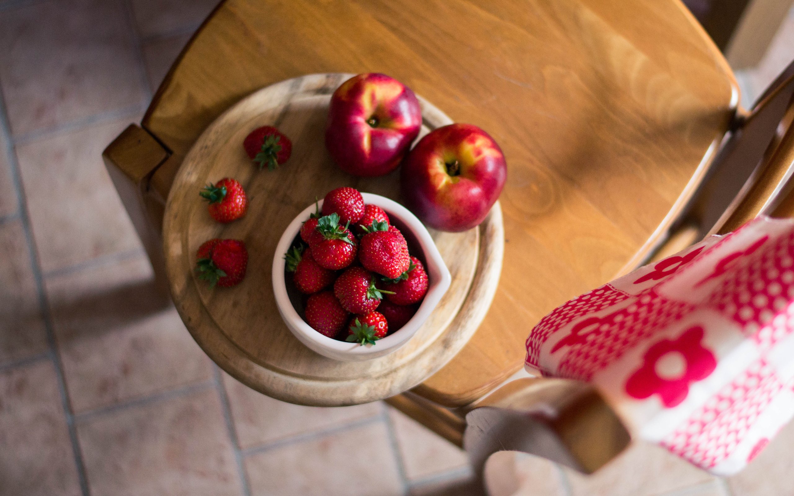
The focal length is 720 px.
Say the depth of the white ceramic bowl seen at (390, 340). Use a full sentence.
From the lens, the white ceramic bowl seen at (390, 340) is about 50.2 cm away.
the chair leg seen at (132, 192), width
Use a full sentence.
The breadth of the chair leg seen at (132, 192) is about 5.1 cm.
Before the grasp: does the white ceramic bowl seen at (390, 340) fit within a 6 cm grip aperture?
no
